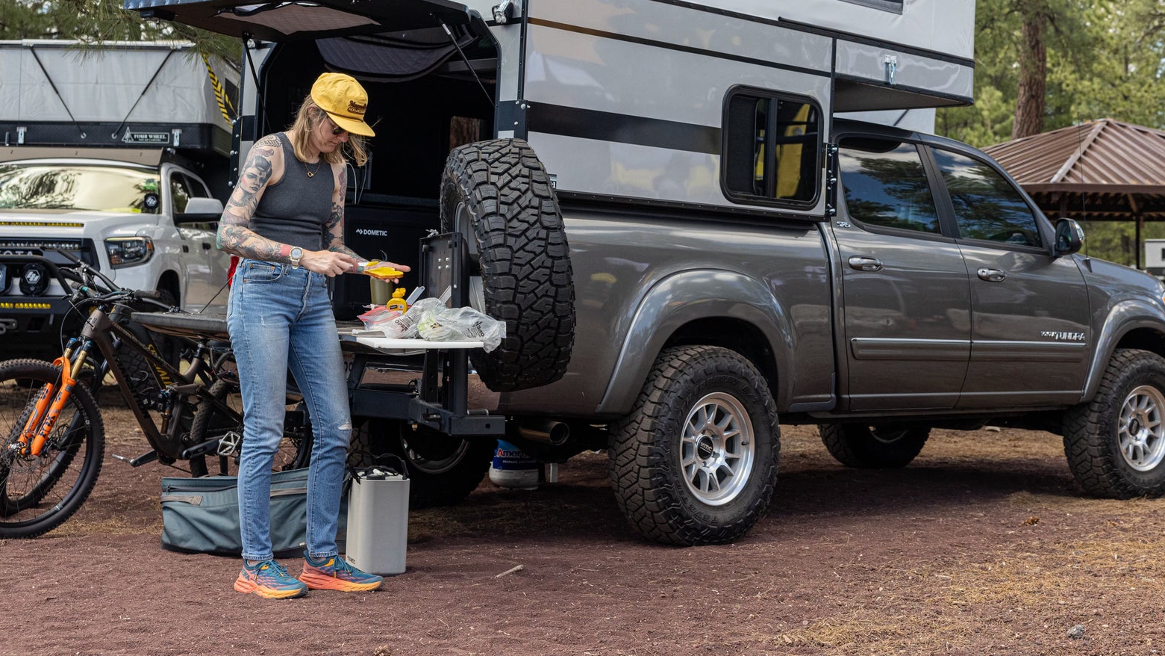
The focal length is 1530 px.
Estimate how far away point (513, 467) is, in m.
8.23
